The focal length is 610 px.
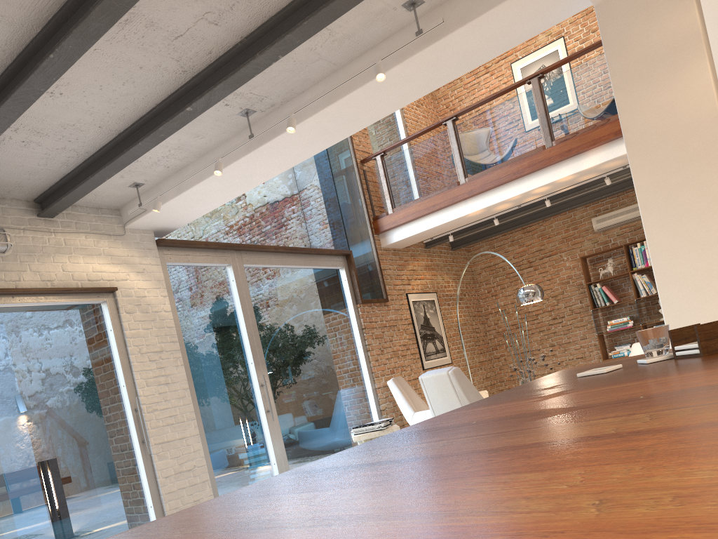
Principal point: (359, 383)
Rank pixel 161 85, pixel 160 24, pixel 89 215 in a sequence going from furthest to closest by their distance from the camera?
1. pixel 89 215
2. pixel 161 85
3. pixel 160 24

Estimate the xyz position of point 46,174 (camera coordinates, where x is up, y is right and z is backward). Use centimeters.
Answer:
(154, -230, -450)

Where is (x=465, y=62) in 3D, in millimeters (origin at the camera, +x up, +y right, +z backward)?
(2025, 674, -3855)

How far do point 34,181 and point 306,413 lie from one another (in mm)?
3639

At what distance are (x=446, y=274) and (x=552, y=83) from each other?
3.65m

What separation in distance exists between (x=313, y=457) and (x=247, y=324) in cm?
173

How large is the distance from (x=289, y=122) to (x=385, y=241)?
4.91m

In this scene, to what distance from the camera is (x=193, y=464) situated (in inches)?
223

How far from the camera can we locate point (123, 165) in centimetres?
431

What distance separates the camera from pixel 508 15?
11.2 feet

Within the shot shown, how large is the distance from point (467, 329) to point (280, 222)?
3990 millimetres

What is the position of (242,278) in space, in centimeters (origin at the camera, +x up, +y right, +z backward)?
(113, -126, -662)

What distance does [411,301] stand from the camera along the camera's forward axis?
30.3 feet

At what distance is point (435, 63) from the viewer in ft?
12.4

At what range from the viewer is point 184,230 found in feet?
22.4

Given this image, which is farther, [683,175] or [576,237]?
[576,237]

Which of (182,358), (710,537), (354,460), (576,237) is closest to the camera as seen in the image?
(710,537)

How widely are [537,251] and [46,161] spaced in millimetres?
8096

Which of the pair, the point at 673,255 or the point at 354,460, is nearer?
the point at 354,460

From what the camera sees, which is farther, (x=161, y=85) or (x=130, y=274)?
(x=130, y=274)

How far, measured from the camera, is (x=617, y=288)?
384 inches

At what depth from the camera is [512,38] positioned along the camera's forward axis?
3.70 metres

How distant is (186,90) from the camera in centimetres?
374
